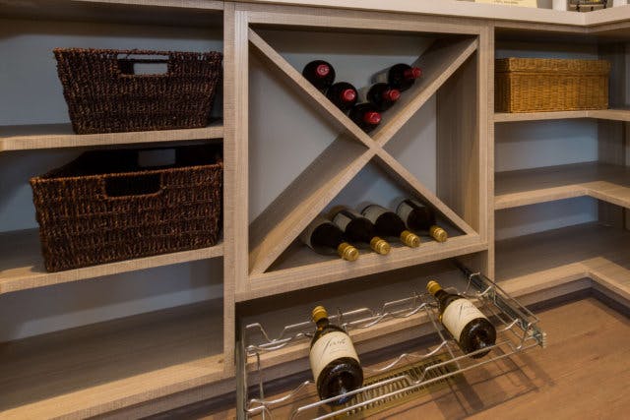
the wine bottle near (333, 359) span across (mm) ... 86
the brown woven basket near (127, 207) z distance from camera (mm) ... 1032
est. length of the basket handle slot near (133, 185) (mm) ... 119
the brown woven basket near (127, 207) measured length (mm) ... 359
